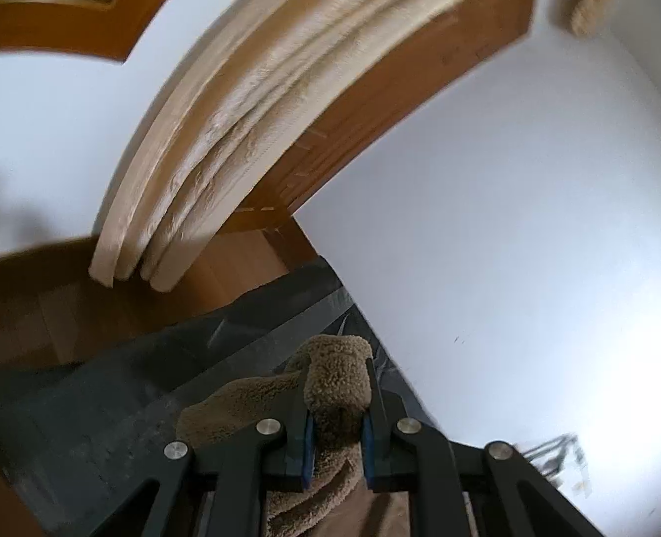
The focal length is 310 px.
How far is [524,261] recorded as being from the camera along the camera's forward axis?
1370mm

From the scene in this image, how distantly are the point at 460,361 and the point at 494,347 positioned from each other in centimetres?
22.2

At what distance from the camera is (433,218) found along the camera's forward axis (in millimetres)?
1579

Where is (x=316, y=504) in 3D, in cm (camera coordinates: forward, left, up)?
(9.5, 0.6, -9.5)

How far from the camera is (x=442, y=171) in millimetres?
1504

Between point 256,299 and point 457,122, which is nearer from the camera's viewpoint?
point 256,299

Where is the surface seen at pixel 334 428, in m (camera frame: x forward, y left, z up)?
(0.084, -0.001, -0.049)

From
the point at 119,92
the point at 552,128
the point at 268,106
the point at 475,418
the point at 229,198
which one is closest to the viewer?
the point at 119,92

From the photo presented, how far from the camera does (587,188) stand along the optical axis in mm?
1119

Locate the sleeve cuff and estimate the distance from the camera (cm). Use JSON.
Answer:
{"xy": [338, 372], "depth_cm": 9.4}

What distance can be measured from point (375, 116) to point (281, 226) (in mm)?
1006

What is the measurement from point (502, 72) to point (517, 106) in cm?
21.5

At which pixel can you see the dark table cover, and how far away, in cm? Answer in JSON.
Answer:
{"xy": [110, 397], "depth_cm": 22.5}

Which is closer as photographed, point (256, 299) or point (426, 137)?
point (256, 299)

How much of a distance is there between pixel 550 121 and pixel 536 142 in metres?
0.167

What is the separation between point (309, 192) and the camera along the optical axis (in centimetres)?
183.2

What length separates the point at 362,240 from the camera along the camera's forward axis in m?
1.794

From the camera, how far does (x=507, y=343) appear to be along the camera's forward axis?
1474mm

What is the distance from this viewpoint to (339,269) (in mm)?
1896
